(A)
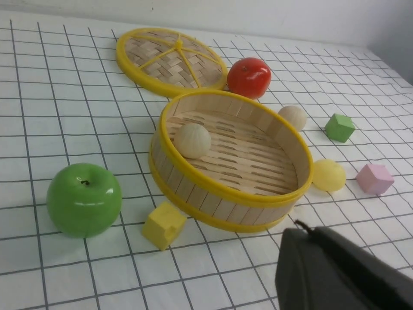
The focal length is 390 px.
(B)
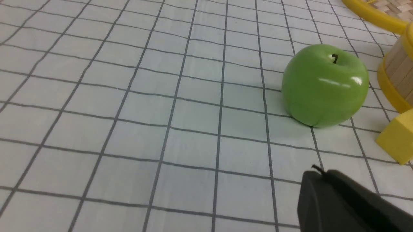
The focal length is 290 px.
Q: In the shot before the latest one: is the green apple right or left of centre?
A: Left
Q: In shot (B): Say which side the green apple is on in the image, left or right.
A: Right
